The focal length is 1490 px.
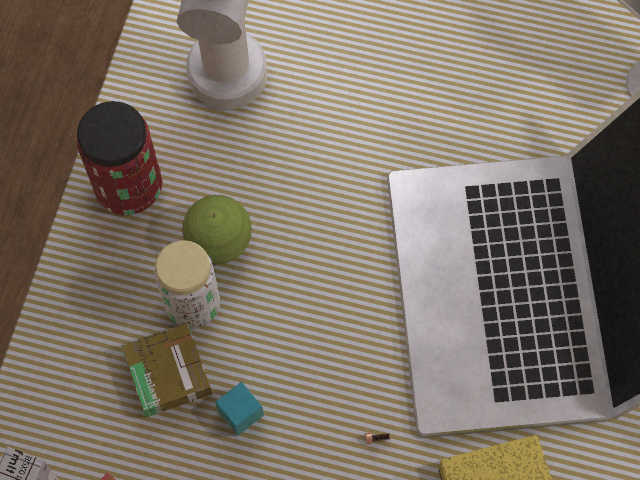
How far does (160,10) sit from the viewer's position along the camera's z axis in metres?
1.858

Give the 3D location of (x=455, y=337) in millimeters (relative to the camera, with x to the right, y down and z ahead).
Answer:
(153, 110, 1677)

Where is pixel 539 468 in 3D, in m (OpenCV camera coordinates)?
(0.235, 0.245, 1.595)

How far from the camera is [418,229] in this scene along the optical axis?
1728 millimetres

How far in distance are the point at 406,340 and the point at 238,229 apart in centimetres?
22.7

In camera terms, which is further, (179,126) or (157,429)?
(179,126)

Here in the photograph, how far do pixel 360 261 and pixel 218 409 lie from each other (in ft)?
0.794

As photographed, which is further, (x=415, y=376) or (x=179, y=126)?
(x=179, y=126)

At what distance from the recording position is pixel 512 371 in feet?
5.447

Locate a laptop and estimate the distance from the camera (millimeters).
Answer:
(523, 285), 1699 millimeters

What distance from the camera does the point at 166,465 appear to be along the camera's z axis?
163.9 cm

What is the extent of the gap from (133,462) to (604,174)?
0.616 m

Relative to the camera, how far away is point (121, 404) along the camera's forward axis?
166.6 cm

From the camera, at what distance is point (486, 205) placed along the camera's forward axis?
5.698ft

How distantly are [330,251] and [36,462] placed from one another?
452 mm

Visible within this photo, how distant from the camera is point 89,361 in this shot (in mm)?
1686

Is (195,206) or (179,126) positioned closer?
(195,206)

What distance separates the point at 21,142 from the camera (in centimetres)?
268.9
